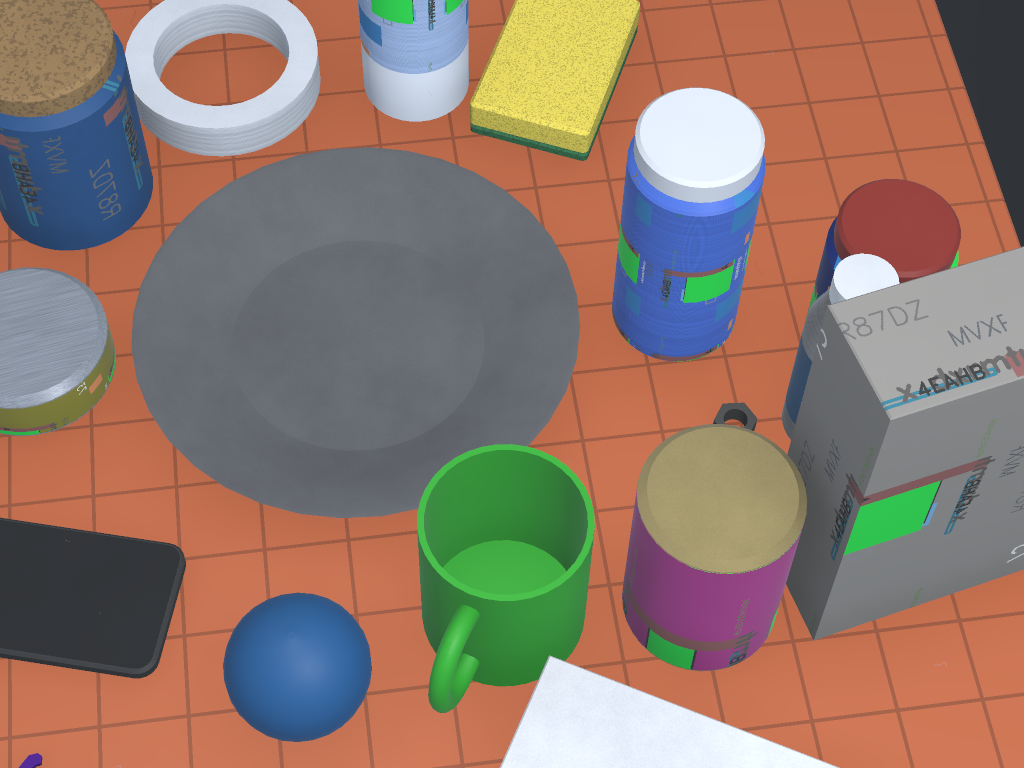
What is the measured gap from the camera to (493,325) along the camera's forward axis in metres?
1.002

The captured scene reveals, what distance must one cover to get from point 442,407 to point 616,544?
0.377 ft

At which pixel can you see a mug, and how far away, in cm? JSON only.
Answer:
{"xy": [502, 548], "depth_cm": 93.4}

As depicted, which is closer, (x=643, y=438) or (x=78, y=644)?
(x=78, y=644)

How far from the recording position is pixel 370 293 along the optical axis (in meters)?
1.014

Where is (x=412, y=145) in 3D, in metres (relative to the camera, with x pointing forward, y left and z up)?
(1.073, 0.056, 0.133)

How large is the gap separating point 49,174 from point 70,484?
157mm

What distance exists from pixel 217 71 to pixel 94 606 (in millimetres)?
344

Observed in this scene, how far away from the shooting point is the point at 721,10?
1132 millimetres

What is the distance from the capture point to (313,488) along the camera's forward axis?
0.936 meters

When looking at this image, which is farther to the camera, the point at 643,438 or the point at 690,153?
the point at 643,438

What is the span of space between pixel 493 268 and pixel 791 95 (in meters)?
0.215

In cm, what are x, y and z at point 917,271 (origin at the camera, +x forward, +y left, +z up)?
(90.9, -19.2, 5.3)

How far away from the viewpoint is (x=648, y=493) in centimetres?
83.0

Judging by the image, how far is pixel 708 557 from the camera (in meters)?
0.814

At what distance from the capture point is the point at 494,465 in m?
0.874

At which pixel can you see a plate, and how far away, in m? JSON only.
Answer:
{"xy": [353, 329], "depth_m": 1.001}

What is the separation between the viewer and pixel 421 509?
2.776 feet

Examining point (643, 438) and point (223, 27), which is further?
point (223, 27)
